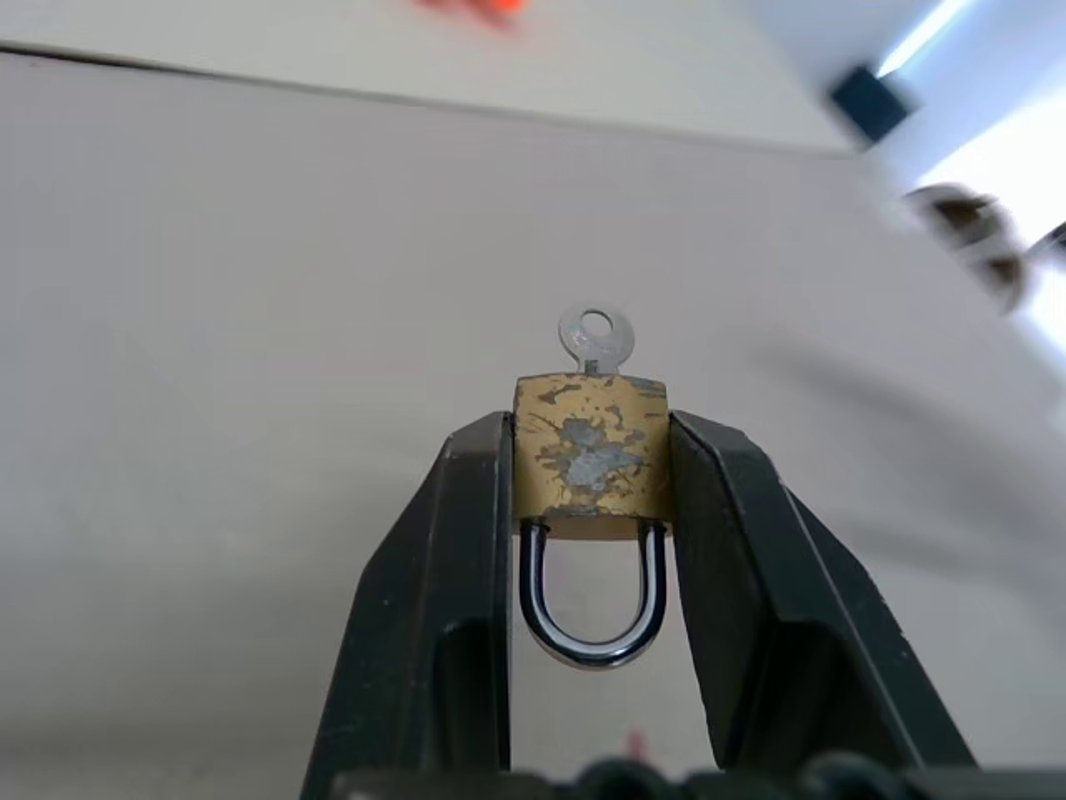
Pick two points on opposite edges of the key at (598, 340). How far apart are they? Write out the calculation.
Real size ≈ 1.2 cm
Edge pixels: (560, 340), (633, 340)
Size in the image = 633 - 560 = 73 px
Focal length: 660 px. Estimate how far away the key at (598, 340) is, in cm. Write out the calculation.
Distance from the camera = focal length × real size / size in the image = 660 × 1.2 / 73 = 10.8 cm
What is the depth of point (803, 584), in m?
0.06
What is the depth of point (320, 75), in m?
0.21
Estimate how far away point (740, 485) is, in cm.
7.4
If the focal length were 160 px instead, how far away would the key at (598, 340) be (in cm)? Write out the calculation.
Distance from the camera = focal length × real size / size in the image = 160 × 1.2 / 73 = 2.6 cm
